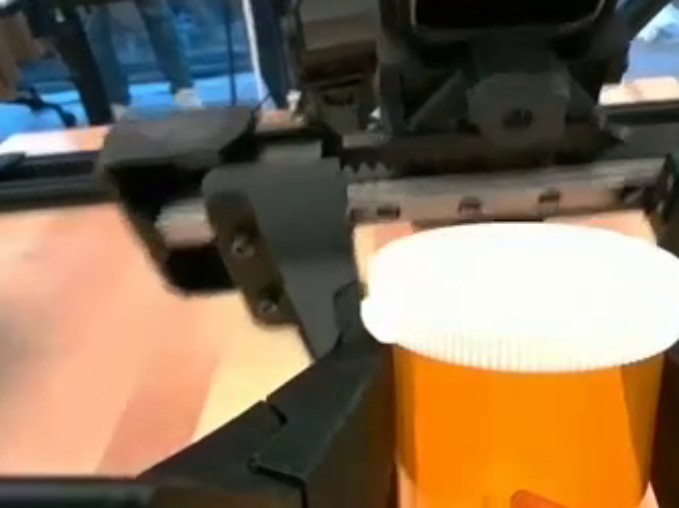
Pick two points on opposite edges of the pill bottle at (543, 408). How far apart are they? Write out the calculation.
Physical size: about 3.4 cm
Edges: (397, 408), (655, 408)
Apparent size = 655 - 397 = 258 px
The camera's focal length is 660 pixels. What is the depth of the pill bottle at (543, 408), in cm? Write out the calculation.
Depth = focal length * physical size / apparent size = 660 * 3.4 / 258 = 8.7 cm
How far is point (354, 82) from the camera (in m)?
0.550
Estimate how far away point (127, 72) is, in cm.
289.2
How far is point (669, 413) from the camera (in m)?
0.086
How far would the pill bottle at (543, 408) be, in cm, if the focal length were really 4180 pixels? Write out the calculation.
Depth = focal length * physical size / apparent size = 4180 * 3.4 / 258 = 55.1 cm
